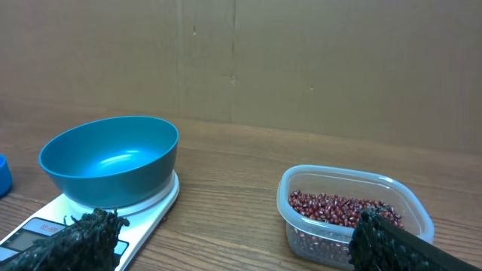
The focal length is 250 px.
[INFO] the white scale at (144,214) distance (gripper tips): 26cm
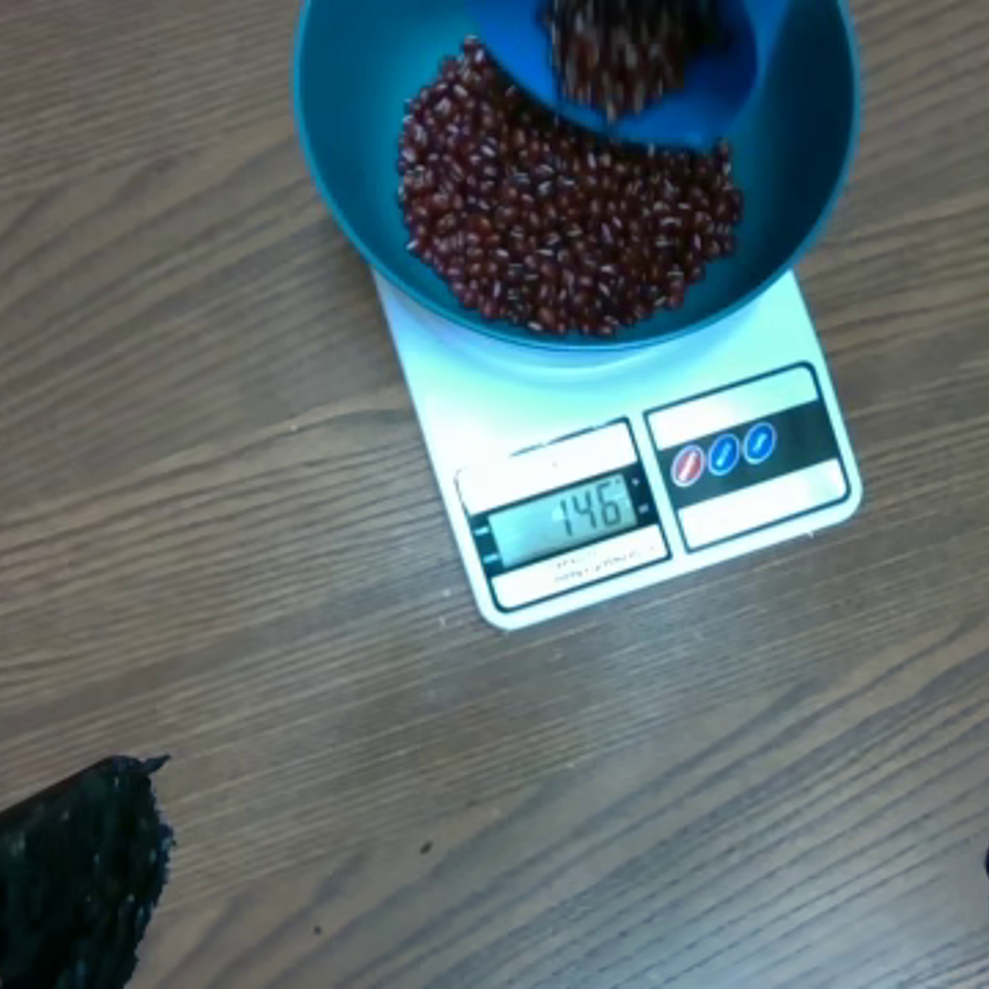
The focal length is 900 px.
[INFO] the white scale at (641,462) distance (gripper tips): 25cm
